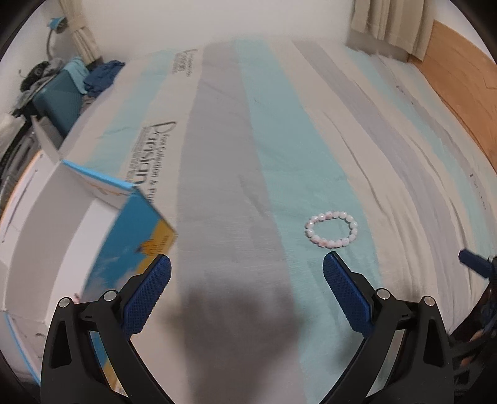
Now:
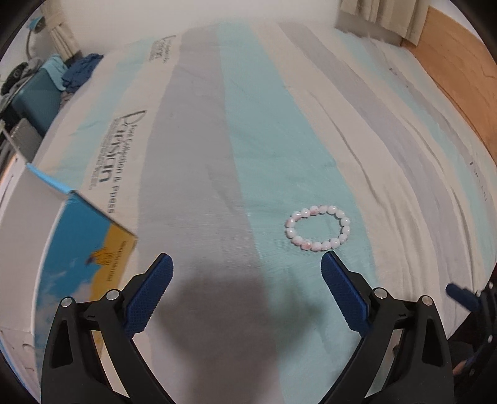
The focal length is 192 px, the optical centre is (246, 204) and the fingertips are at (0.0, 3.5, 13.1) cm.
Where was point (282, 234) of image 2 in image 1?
[302, 233]
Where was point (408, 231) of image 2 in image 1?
[408, 236]
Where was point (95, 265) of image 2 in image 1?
[142, 254]
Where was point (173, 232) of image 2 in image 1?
[210, 230]
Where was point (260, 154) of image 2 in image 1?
[283, 168]
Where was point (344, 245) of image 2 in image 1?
[353, 243]
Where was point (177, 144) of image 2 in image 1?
[210, 155]
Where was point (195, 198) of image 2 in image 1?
[229, 202]
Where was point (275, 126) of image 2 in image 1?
[295, 144]
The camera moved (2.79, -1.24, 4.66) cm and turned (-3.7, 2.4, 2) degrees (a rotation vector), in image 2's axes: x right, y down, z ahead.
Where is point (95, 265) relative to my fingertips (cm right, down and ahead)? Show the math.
Same point in image 1: (142, 254)
Lens distortion: too large to triangulate
Depth ≈ 14.2 cm
Right of the camera ≈ -15.4 cm
Down from the camera ≈ 6.2 cm
Offset = (right, down, depth) - fingertips = (-15.4, 6.2, 14.2) - (0.0, 3.5, 13.1) = (-15.4, 2.7, 1.1) cm
Would closing now pinch that exact spot? no
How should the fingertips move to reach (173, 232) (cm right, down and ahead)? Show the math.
Same point in image 1: (210, 230)
Lens distortion: too large to triangulate
Depth ≈ 21.8 cm
Right of the camera ≈ -8.9 cm
Down from the camera ≈ 3.4 cm
Offset = (right, down, depth) - fingertips = (-8.9, 3.4, 21.8) - (0.0, 3.5, 13.1) = (-8.9, -0.1, 8.7) cm
Would closing now pinch that exact spot? no
